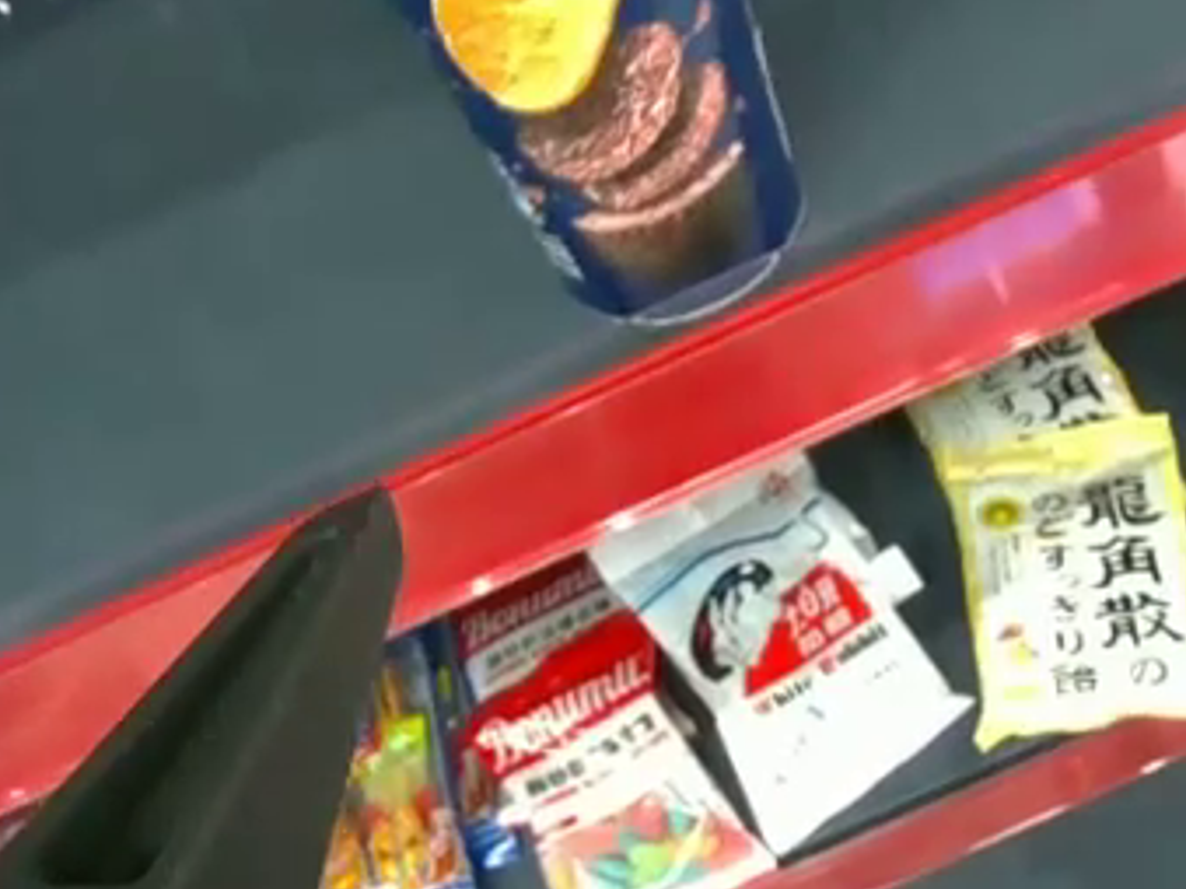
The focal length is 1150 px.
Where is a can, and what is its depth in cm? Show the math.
Pixel: (593, 36)
Opposite edges: (489, 153), (745, 2)
Size in pixels = √((745 - 489)² + (153 - 2)²) = 297 px
True size ≈ 6.0 cm
Distance from the camera = focal length × true size / size in pixels = 1150 × 6.0 / 297 = 23.2 cm
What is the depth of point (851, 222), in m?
0.28
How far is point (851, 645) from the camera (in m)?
0.64
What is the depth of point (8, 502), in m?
0.32
